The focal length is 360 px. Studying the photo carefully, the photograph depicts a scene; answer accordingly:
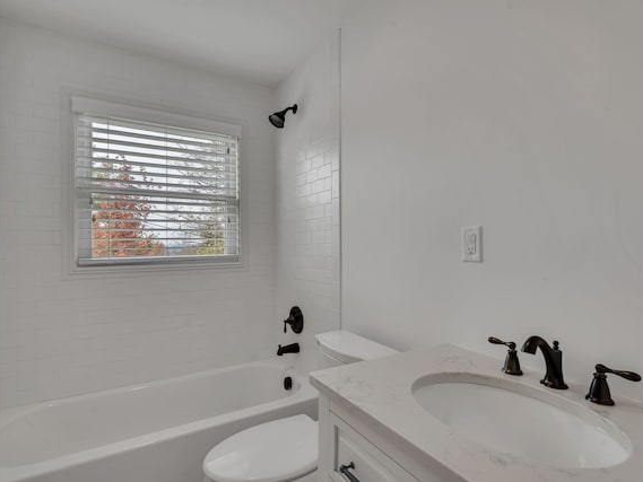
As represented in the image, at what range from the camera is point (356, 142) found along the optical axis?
192cm

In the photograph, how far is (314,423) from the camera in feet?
5.48

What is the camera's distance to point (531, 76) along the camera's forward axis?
1.09m

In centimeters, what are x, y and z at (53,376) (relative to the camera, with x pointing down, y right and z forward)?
(79, -156, 214)

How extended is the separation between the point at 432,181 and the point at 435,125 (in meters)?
0.22

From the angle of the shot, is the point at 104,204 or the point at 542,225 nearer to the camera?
the point at 542,225

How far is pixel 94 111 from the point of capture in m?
2.23

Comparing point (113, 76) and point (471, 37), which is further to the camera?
point (113, 76)

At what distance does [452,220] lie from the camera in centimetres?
135

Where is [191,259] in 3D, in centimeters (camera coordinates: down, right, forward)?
(13, -91, 255)

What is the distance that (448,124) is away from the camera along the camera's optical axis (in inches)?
54.2

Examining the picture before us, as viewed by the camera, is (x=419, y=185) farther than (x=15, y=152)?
No

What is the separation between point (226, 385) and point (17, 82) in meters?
2.21

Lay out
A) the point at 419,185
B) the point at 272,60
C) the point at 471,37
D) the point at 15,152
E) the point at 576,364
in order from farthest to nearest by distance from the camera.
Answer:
the point at 272,60
the point at 15,152
the point at 419,185
the point at 471,37
the point at 576,364

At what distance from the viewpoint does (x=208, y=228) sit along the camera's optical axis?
2.63m

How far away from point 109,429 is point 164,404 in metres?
0.31

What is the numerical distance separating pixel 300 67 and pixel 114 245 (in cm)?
170

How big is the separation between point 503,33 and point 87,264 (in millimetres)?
2435

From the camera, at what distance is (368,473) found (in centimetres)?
81

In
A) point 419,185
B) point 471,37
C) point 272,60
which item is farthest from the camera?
point 272,60

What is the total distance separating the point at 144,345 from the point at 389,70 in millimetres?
2220

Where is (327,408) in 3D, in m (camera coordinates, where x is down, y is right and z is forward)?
(0.45, 0.02, 0.98)

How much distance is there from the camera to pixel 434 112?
1441 millimetres
